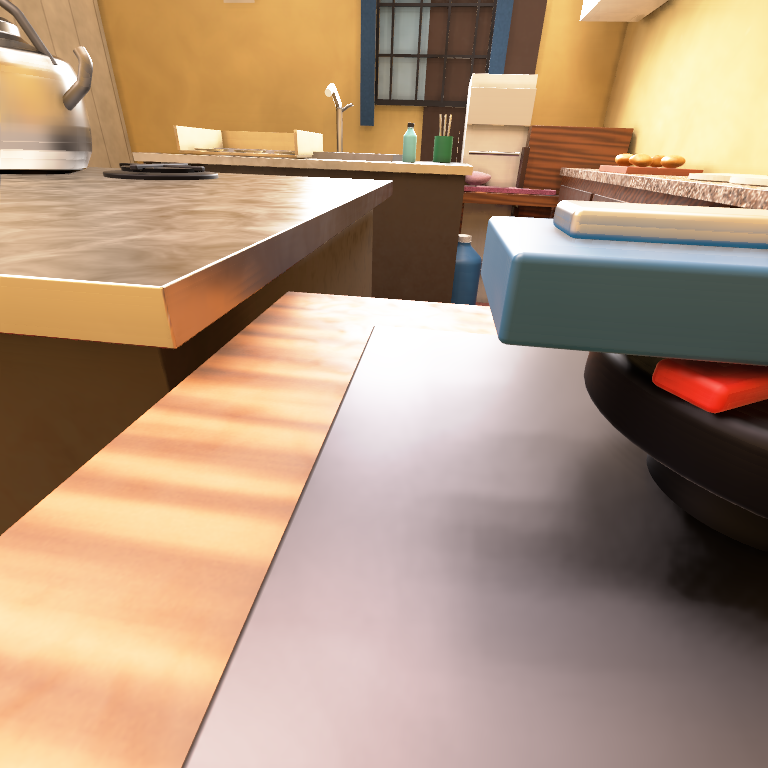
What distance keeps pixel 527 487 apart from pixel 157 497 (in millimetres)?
150

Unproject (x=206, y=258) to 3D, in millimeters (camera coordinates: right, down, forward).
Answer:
(-129, -91, 302)

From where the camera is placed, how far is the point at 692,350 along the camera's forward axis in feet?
0.281

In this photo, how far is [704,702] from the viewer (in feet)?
0.265

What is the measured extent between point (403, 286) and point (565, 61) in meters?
1.962

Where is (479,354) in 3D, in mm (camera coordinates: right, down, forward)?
(50, -16, 219)

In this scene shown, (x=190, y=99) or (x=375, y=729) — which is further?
(x=190, y=99)

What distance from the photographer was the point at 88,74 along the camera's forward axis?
896 millimetres

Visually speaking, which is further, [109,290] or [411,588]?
[109,290]

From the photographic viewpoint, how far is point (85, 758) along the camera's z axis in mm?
101

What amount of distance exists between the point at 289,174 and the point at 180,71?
1.839 metres

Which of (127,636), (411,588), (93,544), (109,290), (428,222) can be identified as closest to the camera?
(411,588)

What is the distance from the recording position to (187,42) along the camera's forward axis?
297.9 cm

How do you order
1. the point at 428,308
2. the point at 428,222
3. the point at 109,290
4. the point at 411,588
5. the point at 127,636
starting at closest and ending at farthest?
the point at 411,588
the point at 127,636
the point at 109,290
the point at 428,308
the point at 428,222

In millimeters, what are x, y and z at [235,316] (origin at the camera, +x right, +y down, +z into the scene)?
(-156, -71, 437)

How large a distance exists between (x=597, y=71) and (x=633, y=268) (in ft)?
11.914

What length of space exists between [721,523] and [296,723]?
0.399 ft

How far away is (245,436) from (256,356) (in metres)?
0.098

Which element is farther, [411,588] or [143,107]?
[143,107]

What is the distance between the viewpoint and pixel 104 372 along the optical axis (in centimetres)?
33.6

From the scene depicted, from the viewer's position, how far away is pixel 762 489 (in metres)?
0.085

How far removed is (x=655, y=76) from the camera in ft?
7.202

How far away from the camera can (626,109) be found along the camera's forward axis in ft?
8.273
